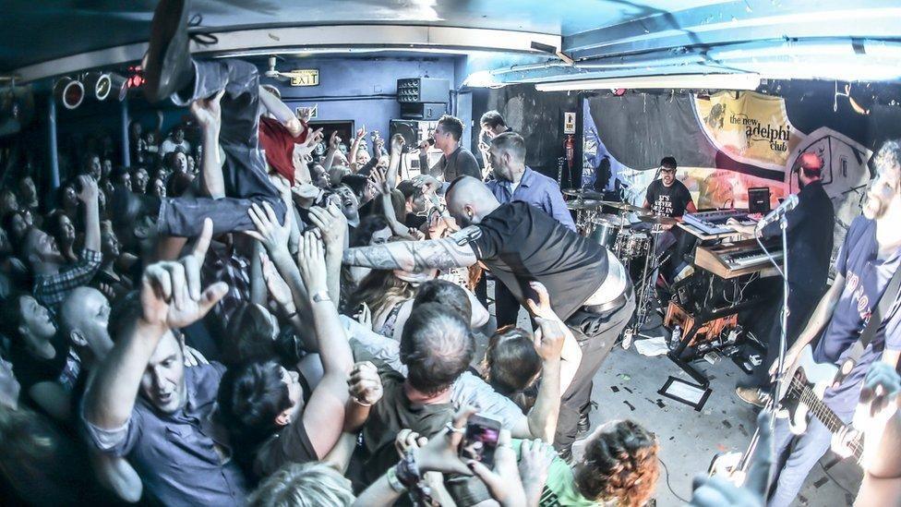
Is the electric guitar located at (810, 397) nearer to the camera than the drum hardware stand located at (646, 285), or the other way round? the electric guitar
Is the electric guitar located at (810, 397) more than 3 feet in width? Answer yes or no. no
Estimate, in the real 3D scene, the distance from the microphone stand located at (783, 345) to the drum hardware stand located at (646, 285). 3.0 feet
